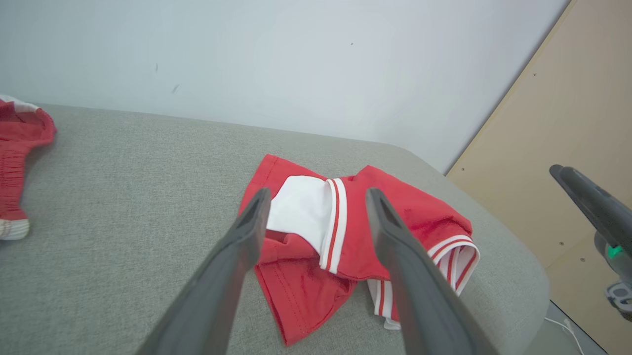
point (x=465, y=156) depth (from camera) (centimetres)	109
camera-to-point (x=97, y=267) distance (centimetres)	16
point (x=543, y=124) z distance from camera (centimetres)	86
